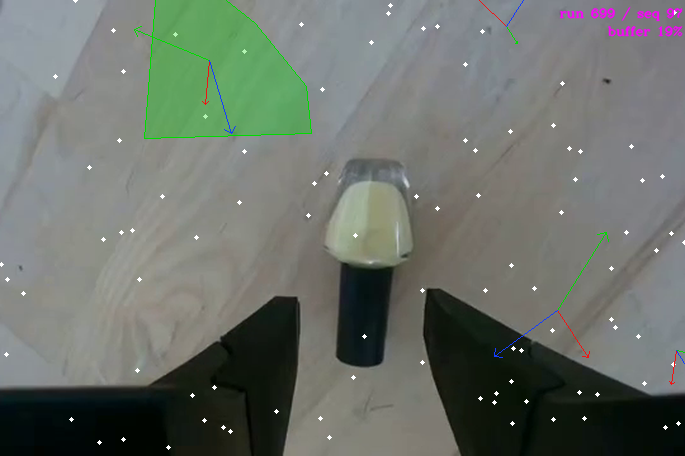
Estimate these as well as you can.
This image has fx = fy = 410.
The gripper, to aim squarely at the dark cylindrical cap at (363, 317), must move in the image down.
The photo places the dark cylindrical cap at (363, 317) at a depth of 125 mm.
